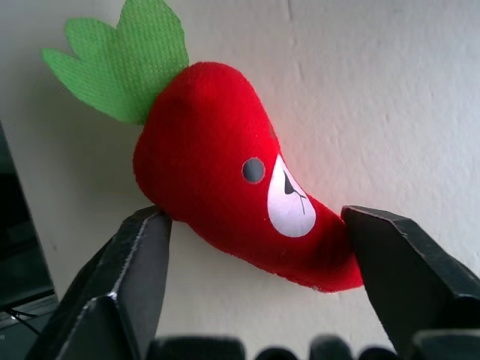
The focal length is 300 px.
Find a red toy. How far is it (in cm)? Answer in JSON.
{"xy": [208, 164], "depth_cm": 8.1}
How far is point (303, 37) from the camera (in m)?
0.113
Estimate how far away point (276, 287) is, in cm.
11.7
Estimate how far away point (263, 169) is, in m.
0.085
